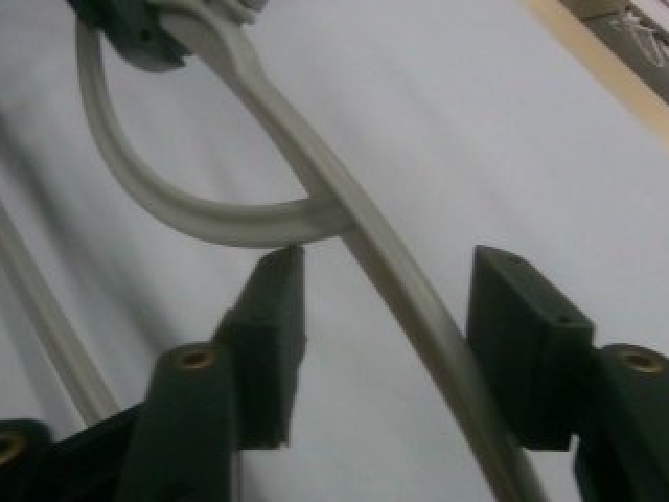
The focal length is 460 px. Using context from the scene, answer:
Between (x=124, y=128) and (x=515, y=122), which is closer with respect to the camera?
(x=124, y=128)

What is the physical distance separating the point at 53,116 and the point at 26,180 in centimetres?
4.0

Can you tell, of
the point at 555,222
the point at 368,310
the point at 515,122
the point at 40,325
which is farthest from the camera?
the point at 515,122

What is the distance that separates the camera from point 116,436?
64 millimetres

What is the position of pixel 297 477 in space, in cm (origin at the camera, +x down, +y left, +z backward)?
(8.7, 1.4, -17.4)

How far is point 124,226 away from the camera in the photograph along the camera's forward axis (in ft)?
0.679

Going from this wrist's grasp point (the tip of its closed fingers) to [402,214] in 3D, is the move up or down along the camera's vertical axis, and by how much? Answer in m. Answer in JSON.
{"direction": "up", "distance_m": 0.026}

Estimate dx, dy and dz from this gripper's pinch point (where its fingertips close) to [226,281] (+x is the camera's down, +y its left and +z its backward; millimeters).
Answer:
(7, 60, -93)

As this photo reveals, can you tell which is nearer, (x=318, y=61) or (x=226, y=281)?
(x=226, y=281)

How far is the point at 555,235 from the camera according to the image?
26.5 centimetres

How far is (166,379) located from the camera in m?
0.064

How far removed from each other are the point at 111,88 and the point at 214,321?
5.52 inches

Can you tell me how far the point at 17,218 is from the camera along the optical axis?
197mm

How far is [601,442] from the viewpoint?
65 mm

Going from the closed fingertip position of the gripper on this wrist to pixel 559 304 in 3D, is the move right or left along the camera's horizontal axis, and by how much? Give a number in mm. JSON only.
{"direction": "right", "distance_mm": 27}

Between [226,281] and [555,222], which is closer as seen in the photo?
[226,281]

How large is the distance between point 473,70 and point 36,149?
0.905 ft

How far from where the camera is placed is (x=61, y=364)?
6.88 inches

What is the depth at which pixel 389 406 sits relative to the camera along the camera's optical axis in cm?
19.5

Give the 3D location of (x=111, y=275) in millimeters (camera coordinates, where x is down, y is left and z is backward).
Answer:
(10, 95, -195)

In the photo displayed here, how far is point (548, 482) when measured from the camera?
0.640 feet

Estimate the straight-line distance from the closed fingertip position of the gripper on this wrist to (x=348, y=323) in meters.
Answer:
0.101

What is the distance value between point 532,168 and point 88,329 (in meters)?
0.262

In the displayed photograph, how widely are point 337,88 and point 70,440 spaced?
254 mm

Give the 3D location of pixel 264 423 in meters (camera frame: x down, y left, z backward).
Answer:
(0.028, 0.011, -0.075)

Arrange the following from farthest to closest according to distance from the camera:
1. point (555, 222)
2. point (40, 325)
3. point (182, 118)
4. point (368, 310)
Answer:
point (555, 222)
point (182, 118)
point (368, 310)
point (40, 325)

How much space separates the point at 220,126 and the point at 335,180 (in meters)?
0.171
